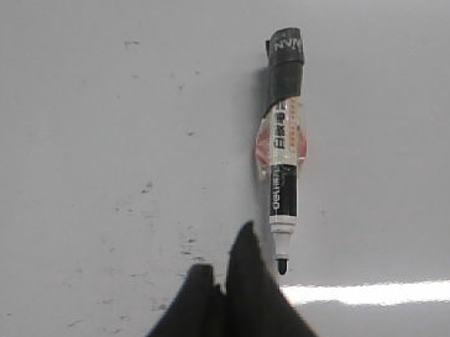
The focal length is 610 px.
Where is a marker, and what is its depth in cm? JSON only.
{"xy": [286, 152], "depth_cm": 32.9}
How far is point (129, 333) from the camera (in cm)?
32.9
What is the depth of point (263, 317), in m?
0.091
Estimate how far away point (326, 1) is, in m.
0.379
